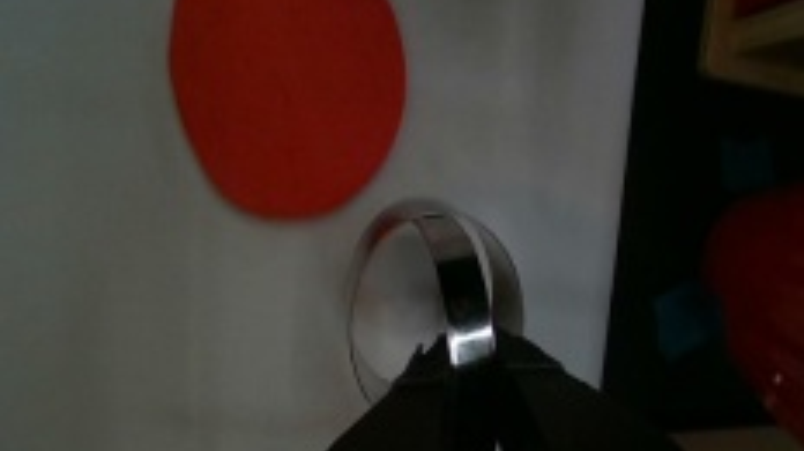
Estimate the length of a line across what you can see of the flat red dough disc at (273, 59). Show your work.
Physical size: about 9.2 cm
Edge pixels: (174, 88), (397, 24)
Apparent size = sqrt((397 - 174)^2 + (88 - 24)^2) = 232 px
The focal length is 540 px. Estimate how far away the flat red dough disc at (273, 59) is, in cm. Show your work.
Depth = focal length * physical size / apparent size = 540 * 9.2 / 232 = 21.4 cm
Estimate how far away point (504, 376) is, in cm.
11.7
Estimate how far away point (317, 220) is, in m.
0.231
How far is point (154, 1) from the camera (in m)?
0.210
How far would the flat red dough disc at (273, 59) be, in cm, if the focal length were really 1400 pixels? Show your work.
Depth = focal length * physical size / apparent size = 1400 * 9.2 / 232 = 55.5 cm
